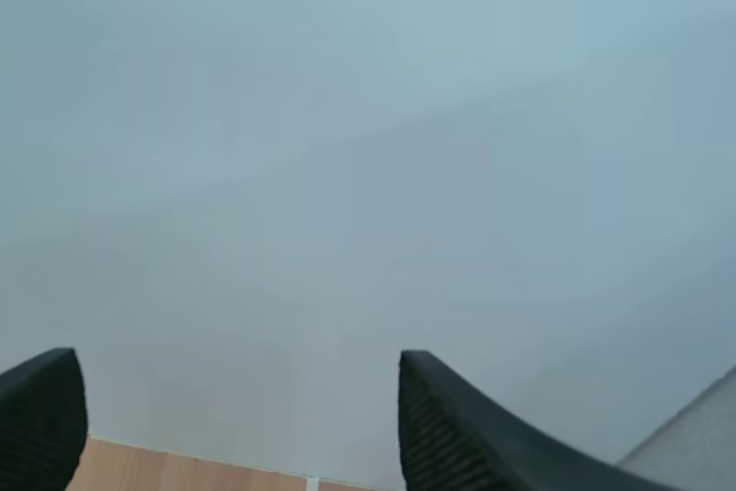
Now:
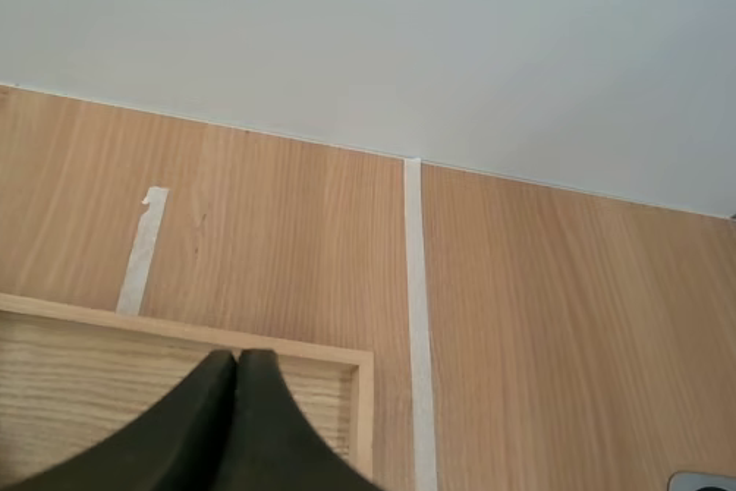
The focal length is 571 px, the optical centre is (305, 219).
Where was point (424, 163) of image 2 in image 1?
[321, 481]
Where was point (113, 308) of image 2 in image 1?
out of view
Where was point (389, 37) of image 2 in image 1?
[288, 415]
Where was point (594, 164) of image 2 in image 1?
hidden
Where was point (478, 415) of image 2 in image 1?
out of view
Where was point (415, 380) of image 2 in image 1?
out of view
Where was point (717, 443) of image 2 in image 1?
out of view
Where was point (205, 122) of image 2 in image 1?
[167, 452]
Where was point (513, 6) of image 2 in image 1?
[362, 405]
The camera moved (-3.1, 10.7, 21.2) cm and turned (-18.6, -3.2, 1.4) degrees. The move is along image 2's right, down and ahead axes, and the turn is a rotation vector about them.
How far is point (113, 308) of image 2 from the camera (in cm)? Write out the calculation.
Same point in image 1: out of view, so can't triangulate
Depth by eye ≈ 30.6 cm
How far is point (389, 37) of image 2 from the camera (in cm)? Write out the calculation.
Same point in image 1: (288, 415)
Lens distortion: small
Without the rotation = (288, 415) rotated by (18.6, 3.2, -1.4) degrees = (323, 222)
Shift in y = 222 - 37 = 185 px
Pixels from centre = 222 - 219 = 3 px
Depth = (focal length × move down - pixels from centre × move ahead) / shift = (571 × 10.7 - 3 × 21.2) / 185 = (6109.7 - 63.6) / 185 = 6046.1 / 185 = 32.7 cm
